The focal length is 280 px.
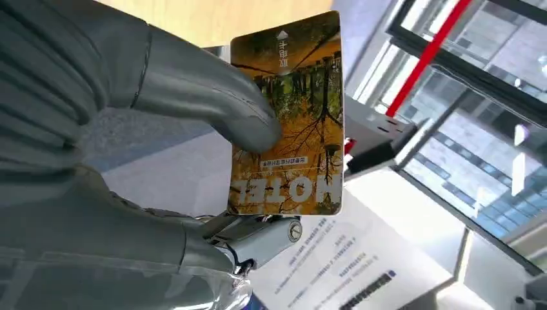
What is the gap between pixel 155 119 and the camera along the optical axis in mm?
1530

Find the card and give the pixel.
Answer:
(291, 123)

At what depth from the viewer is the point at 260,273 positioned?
4597mm

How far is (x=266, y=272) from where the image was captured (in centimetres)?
451.7

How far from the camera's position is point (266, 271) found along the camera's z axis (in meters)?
4.512
